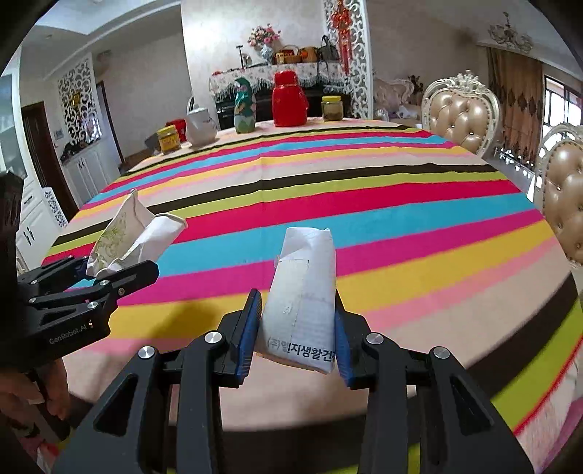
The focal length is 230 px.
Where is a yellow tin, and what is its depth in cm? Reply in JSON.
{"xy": [168, 139], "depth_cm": 73.5}
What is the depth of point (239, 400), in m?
0.131
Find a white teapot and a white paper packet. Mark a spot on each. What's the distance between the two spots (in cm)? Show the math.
White teapot: pixel (200, 126), depth ≈ 69.2 cm
White paper packet: pixel (304, 291), depth ≈ 10.1 cm
Gap across the image ≈ 56.1 cm
Depth gap = 69.2 - 10.1 = 59.1 cm
Distance = sqrt(gap across the image^2 + depth gap^2) = sqrt(56.1^2 + 59.1^2) = 81.5 cm
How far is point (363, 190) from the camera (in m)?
0.350
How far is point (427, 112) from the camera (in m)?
0.991
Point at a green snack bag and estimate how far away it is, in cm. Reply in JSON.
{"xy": [244, 107], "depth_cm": 74.0}
